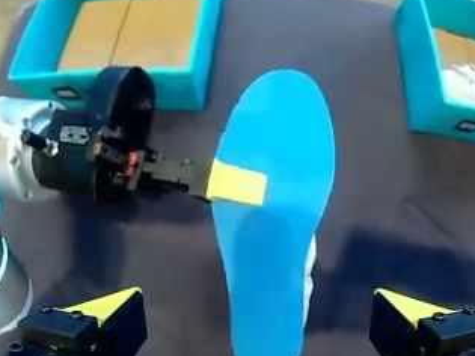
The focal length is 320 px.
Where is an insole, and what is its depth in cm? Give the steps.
Location: (279, 136)
Edges: (213, 218), (317, 227)
Span in pixels = sqrt((317 - 213)**2 + (227 - 218)**2) = 104 px
Physical span ~ 7.4 cm
Depth = focal length * physical span / span in pixels = 320 * 7.4 / 104 = 22.8 cm
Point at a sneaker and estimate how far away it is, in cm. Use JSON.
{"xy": [468, 83], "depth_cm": 52.9}
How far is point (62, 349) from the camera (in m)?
0.059
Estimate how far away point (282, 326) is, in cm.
23.6
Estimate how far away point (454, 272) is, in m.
0.531
